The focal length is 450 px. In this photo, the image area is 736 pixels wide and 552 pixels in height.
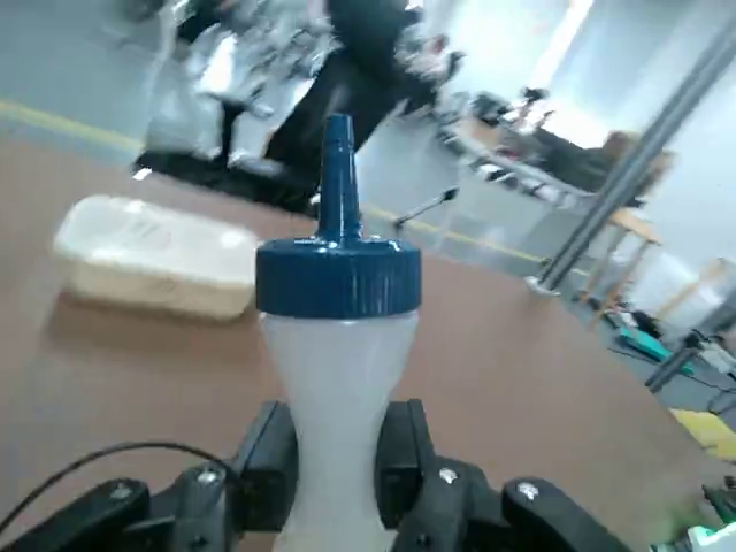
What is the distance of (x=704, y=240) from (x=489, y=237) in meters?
1.55

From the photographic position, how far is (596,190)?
2.75 metres

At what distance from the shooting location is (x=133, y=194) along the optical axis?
64.4cm

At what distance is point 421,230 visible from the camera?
3103 millimetres

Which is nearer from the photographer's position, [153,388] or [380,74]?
[153,388]

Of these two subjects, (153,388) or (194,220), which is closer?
(153,388)

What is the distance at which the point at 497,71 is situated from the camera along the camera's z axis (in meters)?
5.91

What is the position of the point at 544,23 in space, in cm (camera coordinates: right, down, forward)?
(210.0, -312.5, 535.2)

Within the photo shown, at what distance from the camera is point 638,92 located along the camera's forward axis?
431.1 centimetres

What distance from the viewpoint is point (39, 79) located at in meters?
2.71

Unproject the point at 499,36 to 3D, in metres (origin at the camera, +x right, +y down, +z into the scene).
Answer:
(1.698, -3.244, 5.850)

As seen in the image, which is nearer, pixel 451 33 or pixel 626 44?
pixel 626 44

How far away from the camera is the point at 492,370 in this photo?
0.65 meters

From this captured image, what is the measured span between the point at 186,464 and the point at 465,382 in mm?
365

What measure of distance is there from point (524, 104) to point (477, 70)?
1.77 metres

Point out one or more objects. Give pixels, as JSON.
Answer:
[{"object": "transparent sauce bottle", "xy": [336, 380]}]

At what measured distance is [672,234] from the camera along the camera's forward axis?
348.3cm

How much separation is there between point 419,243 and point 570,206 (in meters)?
1.26
